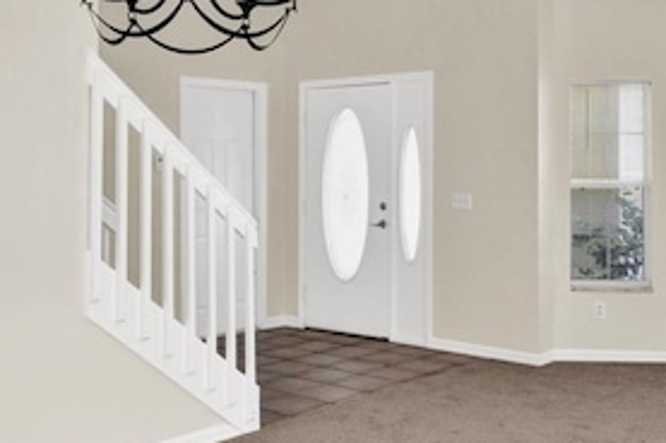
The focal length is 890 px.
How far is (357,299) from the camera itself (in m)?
6.93

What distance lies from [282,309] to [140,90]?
2.09 meters

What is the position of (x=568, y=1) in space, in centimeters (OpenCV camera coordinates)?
(155, -145, 575)

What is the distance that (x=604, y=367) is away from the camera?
5.58 metres

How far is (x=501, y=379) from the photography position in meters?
5.35

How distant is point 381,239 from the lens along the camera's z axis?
6743mm

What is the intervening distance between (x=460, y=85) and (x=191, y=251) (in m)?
2.60

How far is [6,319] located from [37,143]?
684 mm

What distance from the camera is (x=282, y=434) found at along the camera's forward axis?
440 centimetres

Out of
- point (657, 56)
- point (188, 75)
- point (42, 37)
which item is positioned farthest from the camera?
point (188, 75)

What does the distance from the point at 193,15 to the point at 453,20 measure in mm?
1823

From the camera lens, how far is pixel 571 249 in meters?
5.92

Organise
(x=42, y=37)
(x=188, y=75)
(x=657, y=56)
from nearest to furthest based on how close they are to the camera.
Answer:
(x=42, y=37), (x=657, y=56), (x=188, y=75)

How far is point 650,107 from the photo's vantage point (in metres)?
5.66

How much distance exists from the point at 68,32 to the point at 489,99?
299cm

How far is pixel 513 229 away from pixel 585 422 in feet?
5.75

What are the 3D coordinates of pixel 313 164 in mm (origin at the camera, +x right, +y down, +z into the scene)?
(-124, -440, 7173)

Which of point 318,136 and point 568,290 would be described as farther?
point 318,136

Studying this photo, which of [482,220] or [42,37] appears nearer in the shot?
[42,37]

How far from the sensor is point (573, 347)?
5858mm

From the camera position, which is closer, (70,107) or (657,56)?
(70,107)

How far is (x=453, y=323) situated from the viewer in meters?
6.20

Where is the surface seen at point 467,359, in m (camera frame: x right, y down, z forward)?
(0.91, 0.93, 5.92)
